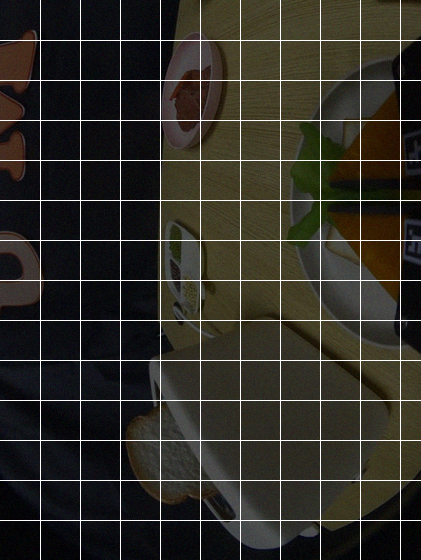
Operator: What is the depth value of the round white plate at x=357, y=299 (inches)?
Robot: 7.5 inches.
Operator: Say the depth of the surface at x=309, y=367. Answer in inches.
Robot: 8.8 inches.
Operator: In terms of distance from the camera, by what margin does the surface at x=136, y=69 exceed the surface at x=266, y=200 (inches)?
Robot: 7.4 inches.
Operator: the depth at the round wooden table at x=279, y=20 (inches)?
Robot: 7.3 inches.
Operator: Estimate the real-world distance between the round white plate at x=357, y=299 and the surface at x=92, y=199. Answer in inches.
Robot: 27.4 inches.
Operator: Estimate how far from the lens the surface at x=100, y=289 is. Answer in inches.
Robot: 32.5 inches.
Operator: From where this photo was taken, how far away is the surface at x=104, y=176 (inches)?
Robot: 24.0 inches.
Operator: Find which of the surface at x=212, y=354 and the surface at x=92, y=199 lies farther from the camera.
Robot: The surface at x=92, y=199.
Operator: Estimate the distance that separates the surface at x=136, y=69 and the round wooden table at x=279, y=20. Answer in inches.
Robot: 18.6 inches.
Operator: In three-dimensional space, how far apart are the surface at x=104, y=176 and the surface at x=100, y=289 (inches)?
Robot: 15.0 inches.
